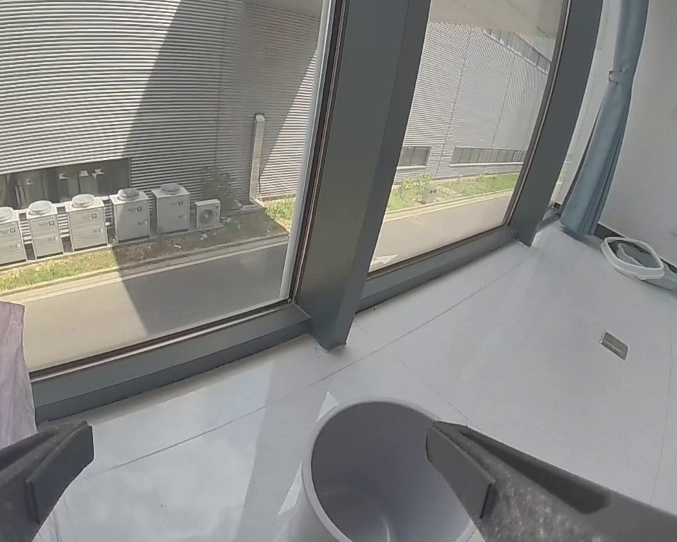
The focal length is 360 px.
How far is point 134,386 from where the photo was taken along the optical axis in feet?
2.015

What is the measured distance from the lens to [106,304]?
59.5 cm

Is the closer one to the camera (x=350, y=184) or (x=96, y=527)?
(x=96, y=527)

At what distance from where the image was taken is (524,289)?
143.6 centimetres

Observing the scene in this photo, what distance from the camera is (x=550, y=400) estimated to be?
913 millimetres

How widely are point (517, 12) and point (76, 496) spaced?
1.849 meters

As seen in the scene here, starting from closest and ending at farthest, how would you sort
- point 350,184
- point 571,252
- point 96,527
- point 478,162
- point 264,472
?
1. point 96,527
2. point 264,472
3. point 350,184
4. point 478,162
5. point 571,252

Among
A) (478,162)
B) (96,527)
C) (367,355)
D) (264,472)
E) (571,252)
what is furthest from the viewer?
(571,252)

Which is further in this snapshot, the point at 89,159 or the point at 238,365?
the point at 238,365

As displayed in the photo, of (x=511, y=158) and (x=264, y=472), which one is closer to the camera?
(x=264, y=472)

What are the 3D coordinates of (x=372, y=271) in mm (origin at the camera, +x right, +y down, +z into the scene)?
(113, 2, 1199)

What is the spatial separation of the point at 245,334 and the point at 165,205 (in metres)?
0.355

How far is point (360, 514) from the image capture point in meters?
0.559

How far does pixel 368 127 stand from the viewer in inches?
25.38

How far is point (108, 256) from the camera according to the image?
0.557 metres

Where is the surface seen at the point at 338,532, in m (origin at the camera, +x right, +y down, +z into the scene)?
(0.013, 0.266, 0.327)

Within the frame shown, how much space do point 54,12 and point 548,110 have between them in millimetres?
1990

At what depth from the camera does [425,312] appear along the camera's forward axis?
1144 millimetres

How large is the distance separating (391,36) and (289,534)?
0.827m

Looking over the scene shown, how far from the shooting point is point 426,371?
91.3 cm

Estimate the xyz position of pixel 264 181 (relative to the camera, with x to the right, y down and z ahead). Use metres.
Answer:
(-0.146, -0.181, 0.704)

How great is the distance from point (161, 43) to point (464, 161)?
3.640 feet

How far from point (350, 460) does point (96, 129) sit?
2.124 feet
